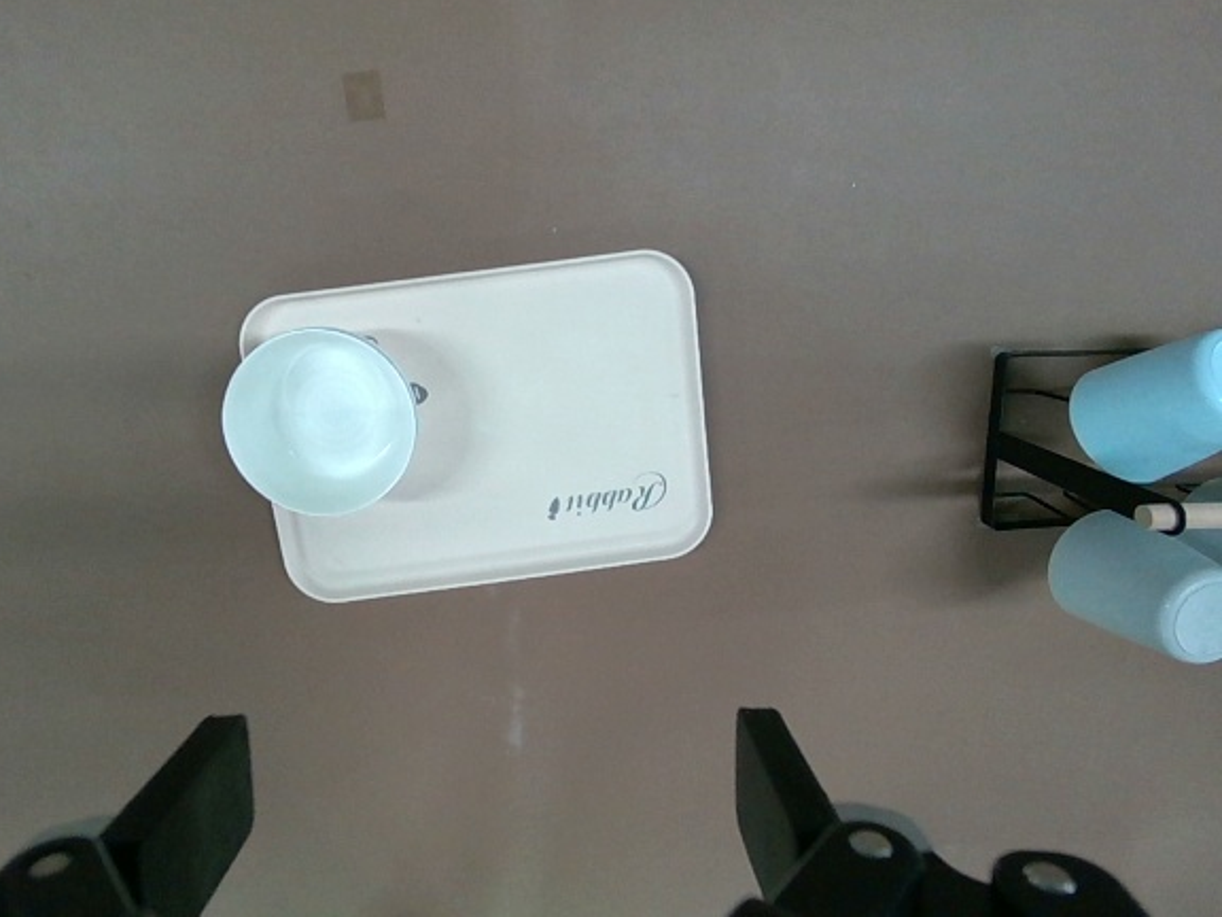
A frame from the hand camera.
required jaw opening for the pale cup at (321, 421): 11.8 cm
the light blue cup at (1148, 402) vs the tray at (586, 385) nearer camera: The light blue cup
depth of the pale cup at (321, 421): 55.3 cm
